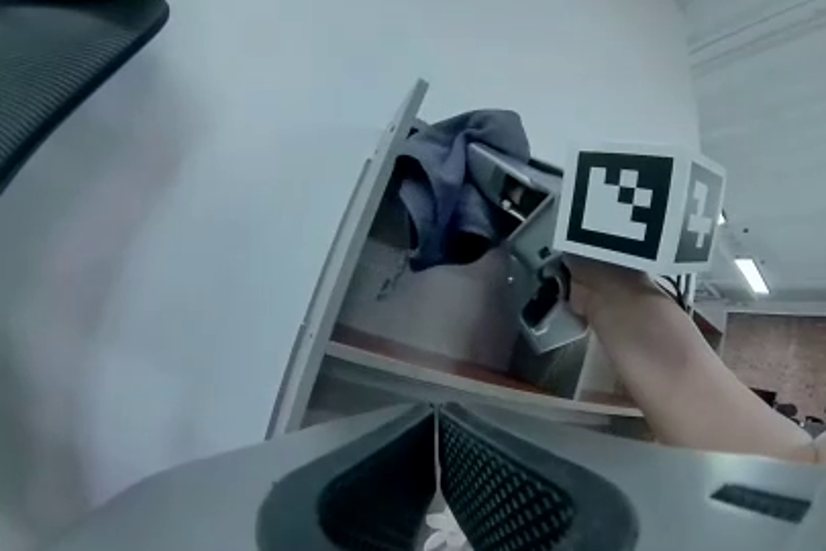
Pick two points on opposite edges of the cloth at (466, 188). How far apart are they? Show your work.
Actual size ≈ 13.5 cm
Edges: (454, 116), (479, 257)
Size in the image = √((479 − 454)² + (257 − 116)²) = 143 px
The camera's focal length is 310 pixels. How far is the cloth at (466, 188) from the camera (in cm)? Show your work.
Depth = focal length × actual size ÷ size in the image = 310 × 13.5 ÷ 143 = 29.3 cm
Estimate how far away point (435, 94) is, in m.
0.44
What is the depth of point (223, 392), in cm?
29.8
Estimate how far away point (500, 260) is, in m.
0.47
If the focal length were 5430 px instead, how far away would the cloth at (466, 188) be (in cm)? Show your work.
Depth = focal length × actual size ÷ size in the image = 5430 × 13.5 ÷ 143 = 512.6 cm
